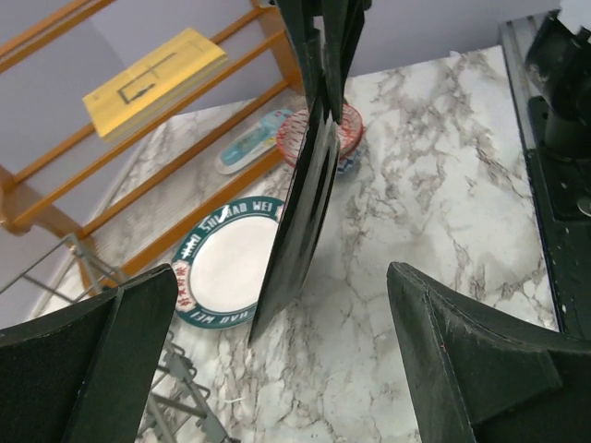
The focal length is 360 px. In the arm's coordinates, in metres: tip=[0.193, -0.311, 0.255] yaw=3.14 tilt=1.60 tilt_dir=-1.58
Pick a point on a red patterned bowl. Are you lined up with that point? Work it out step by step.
Red patterned bowl: pixel (349, 134)
Spot straight below the gripper: (391, 414)
Gap right in the picture ≈ 0.013 m (as if seen from straight overhead; perspective puts the point's pixel left of the landing spot)
Gap up in the picture ≈ 0.346 m
Picture right, in the arm's axes = (cos(yaw), sin(yaw)) = (cos(3.14), sin(3.14)) = (-1.000, 0.002)
Picture up, in the arm's axes = (-sin(yaw), cos(yaw)) = (-0.002, -1.000)
Move = gap right × picture right + gap up × picture up = 0.013 × (-1.000, 0.002) + 0.346 × (-0.002, -1.000) = (-0.014, -0.346) m
Target = tip + move = (0.193, -0.311) + (-0.014, -0.346) = (0.179, -0.657) m
Length of the move = √((-0.014)² + (-0.346)²) = 0.346 m
Lined up (within 0.02 m)? 0.346 ≥ 0.02, so no
